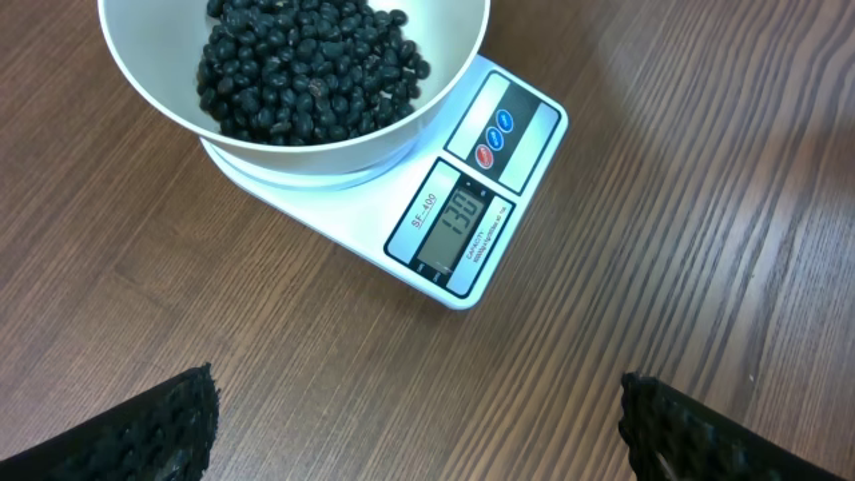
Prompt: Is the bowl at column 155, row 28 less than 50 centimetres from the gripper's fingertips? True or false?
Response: true

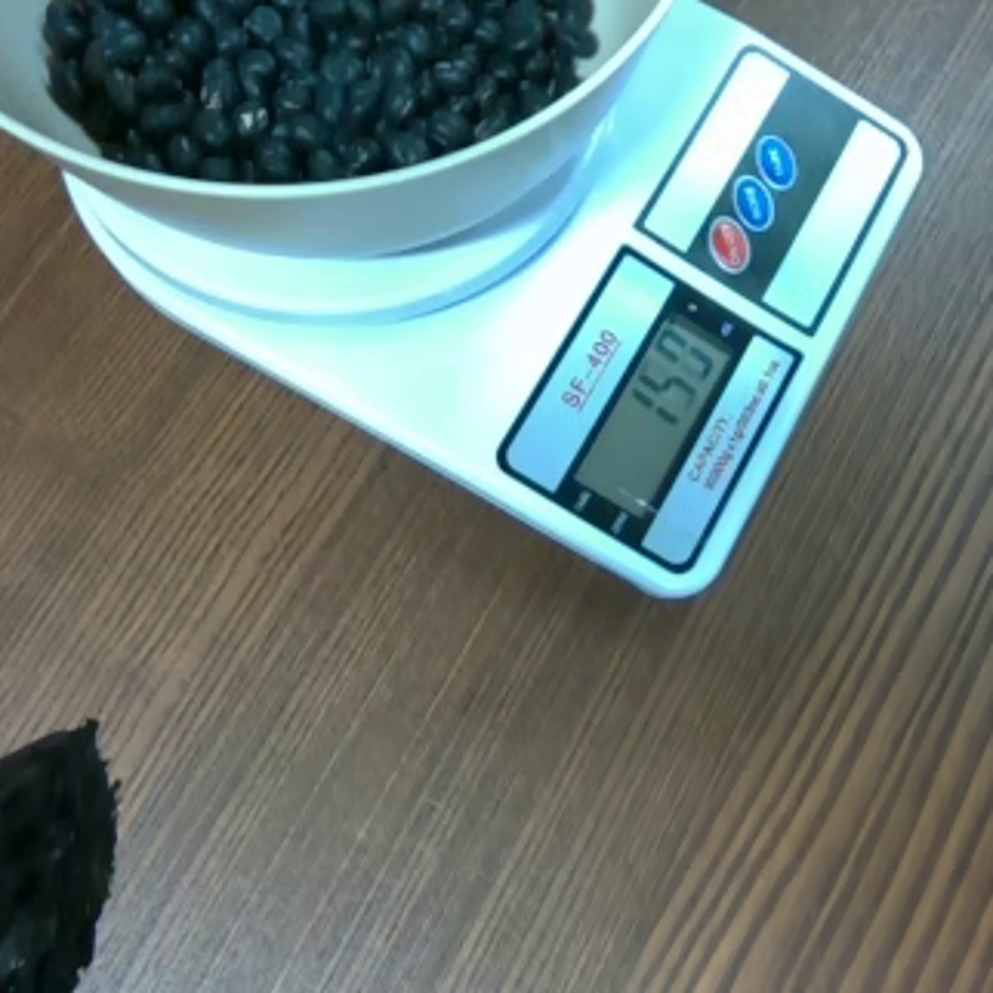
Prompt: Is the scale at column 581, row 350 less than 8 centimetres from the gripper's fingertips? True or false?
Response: false

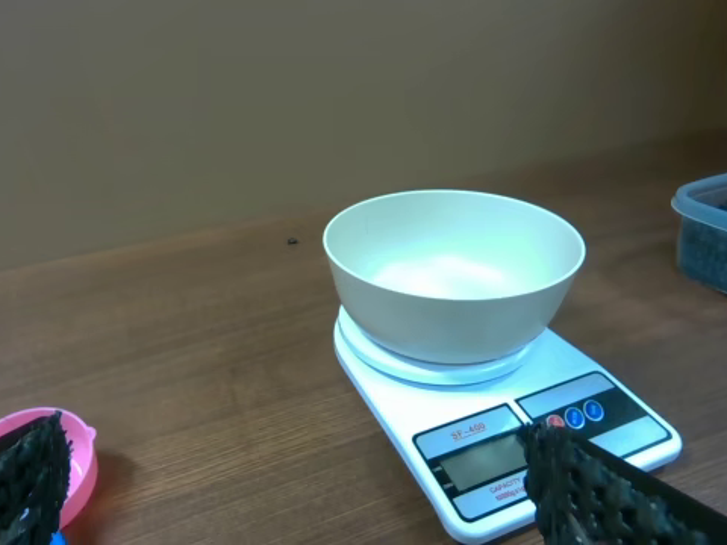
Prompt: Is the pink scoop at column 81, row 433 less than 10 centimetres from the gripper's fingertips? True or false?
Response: false

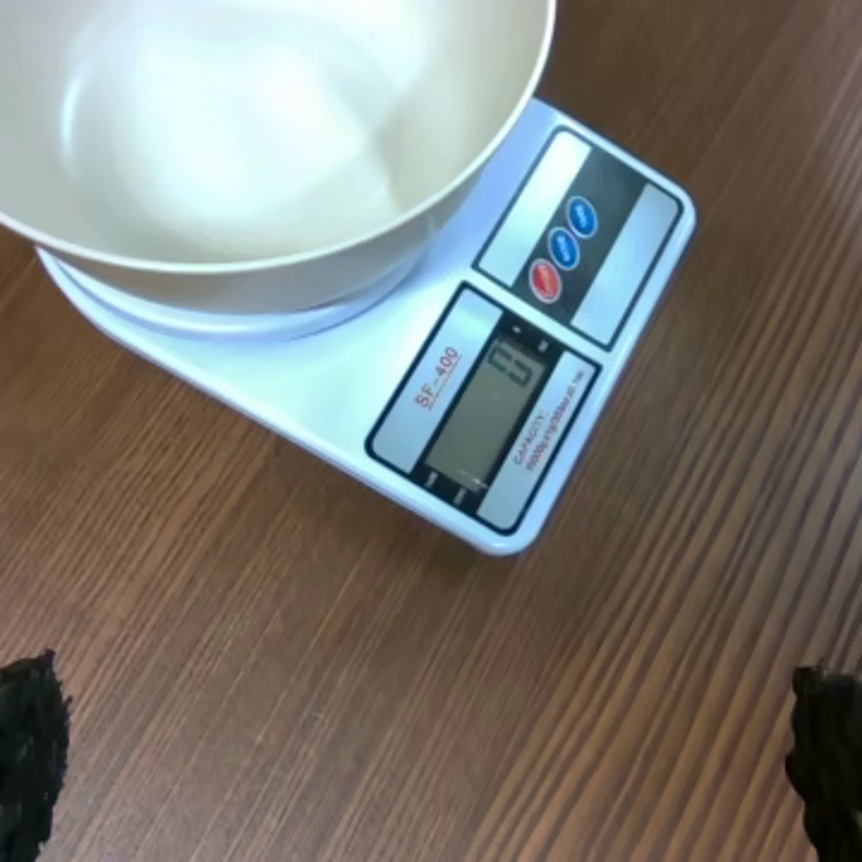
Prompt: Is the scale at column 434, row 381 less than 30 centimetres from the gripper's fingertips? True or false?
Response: true

